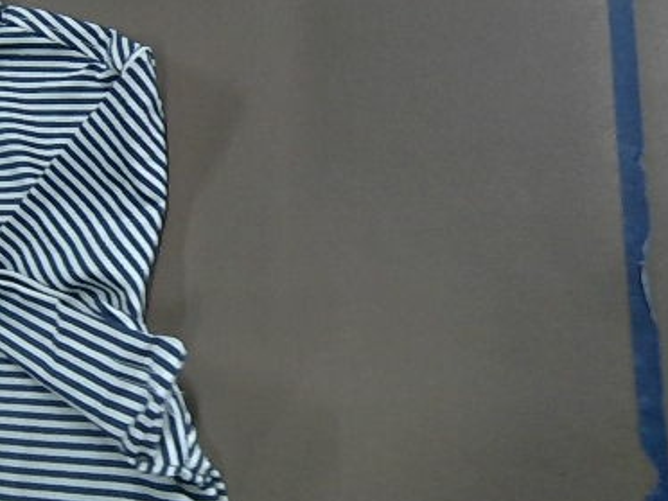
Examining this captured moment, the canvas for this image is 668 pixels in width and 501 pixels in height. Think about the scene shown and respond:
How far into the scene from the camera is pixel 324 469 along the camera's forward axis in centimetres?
34.2

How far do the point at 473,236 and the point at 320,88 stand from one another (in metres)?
0.101

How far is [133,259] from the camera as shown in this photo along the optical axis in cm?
37.7

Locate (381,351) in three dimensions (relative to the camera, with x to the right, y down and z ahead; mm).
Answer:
(20, 42, 347)

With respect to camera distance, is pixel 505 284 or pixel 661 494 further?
pixel 505 284

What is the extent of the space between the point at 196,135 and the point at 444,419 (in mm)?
177

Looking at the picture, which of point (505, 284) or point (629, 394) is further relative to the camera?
point (505, 284)

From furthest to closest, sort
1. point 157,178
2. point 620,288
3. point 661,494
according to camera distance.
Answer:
point 157,178, point 620,288, point 661,494

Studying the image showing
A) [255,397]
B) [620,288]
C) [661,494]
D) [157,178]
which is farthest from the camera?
[157,178]

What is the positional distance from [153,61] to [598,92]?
0.213 metres

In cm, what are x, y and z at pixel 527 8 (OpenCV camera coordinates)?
(8.4, -10.6, 36.4)

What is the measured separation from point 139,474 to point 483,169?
0.199m

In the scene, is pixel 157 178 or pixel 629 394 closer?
pixel 629 394

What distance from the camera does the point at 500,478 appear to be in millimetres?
322

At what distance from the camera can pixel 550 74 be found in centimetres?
35.4

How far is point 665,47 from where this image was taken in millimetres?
343

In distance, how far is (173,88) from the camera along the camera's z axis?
1.337 feet

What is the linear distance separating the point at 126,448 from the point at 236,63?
0.188m

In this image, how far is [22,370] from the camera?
0.392 meters

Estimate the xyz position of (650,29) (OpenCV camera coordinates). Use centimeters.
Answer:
(13.1, -9.1, 34.6)

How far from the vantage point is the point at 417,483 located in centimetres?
33.0

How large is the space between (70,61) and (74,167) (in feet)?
0.213

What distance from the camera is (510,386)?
1.078 feet
